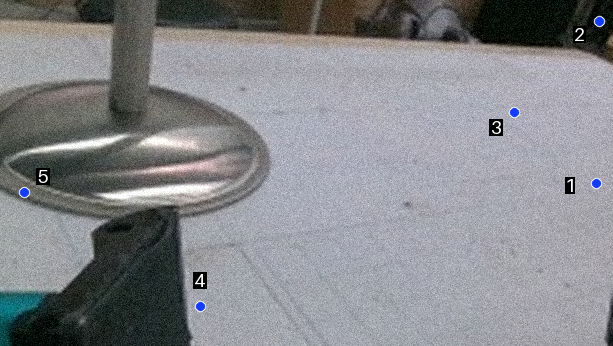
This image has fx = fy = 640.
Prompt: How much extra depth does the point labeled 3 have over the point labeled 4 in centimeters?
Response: 27.6 cm

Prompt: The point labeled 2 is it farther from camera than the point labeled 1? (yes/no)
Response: yes

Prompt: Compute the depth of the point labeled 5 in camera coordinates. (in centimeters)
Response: 27.5 cm

